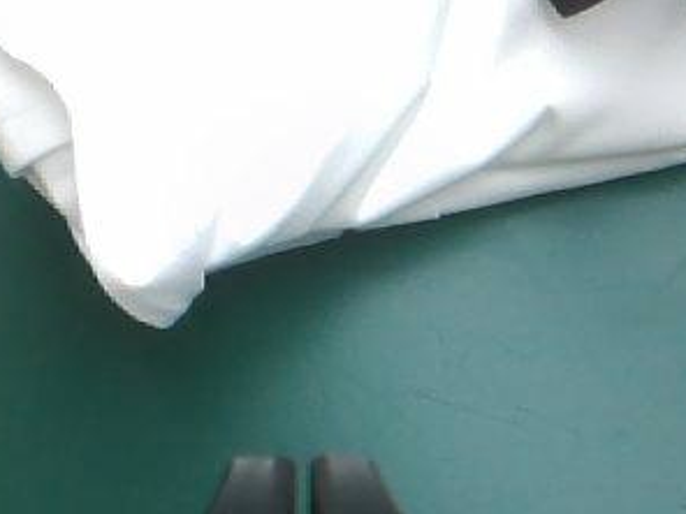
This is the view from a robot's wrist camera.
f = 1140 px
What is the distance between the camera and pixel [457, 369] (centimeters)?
about 39.8 centimeters
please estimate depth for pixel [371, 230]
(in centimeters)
about 41.7 centimeters
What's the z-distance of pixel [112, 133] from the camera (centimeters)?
about 34.4 centimeters
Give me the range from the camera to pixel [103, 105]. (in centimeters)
about 34.8 centimeters
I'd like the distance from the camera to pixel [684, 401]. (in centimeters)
about 38.9 centimeters
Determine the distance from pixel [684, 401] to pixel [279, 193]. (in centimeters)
about 15.2 centimeters
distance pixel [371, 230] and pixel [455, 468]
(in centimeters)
about 9.0 centimeters
